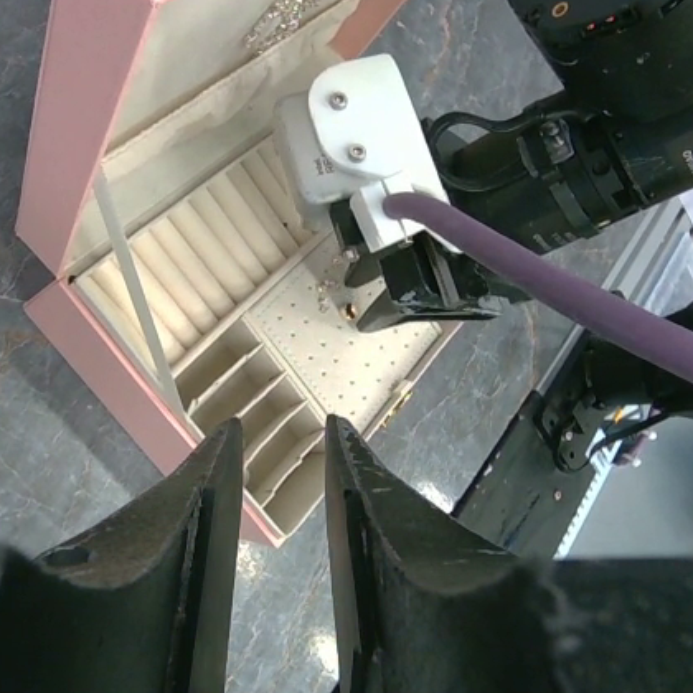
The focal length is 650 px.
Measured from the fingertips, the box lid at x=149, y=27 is 96 mm away.
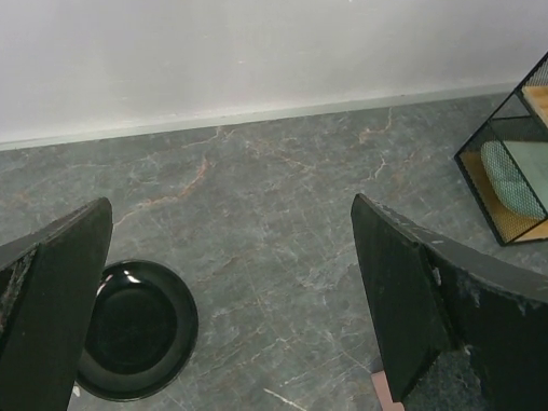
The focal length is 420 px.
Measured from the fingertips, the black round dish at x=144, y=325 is 395 mm away.
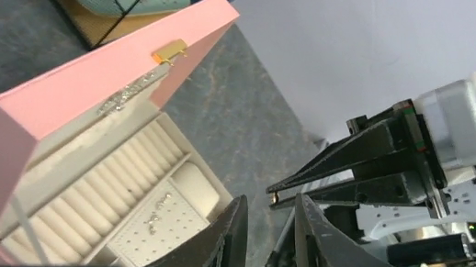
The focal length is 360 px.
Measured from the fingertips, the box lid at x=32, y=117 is 124 mm away.
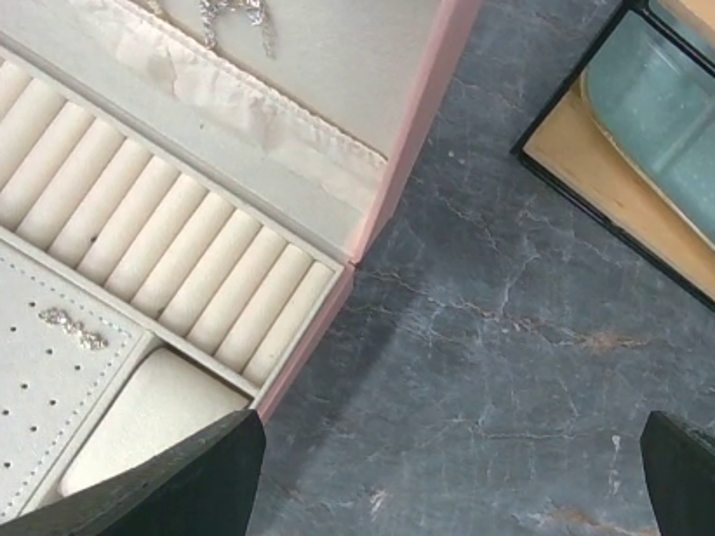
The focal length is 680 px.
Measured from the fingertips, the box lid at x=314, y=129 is 141 mm away.
